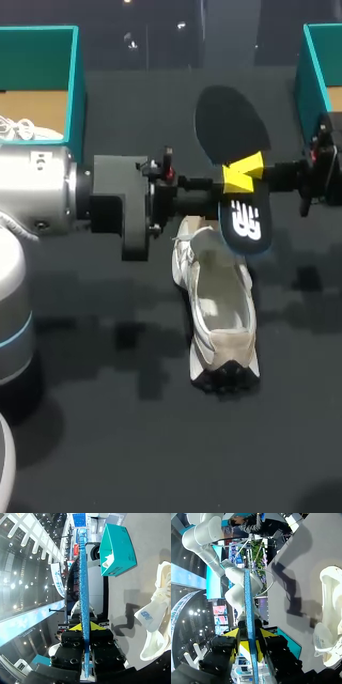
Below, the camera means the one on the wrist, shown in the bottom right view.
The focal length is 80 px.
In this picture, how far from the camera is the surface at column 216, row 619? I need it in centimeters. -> 608.1 centimeters from the camera.
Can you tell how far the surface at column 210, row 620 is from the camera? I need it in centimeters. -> The surface at column 210, row 620 sits about 598.6 centimeters away.
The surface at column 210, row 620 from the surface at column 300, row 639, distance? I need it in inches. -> Just about 285.5 inches.
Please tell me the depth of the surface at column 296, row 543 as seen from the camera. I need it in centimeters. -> 29.5 centimeters or so.
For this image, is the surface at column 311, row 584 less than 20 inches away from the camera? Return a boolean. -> True
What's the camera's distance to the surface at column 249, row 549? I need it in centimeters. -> 233.9 centimeters.
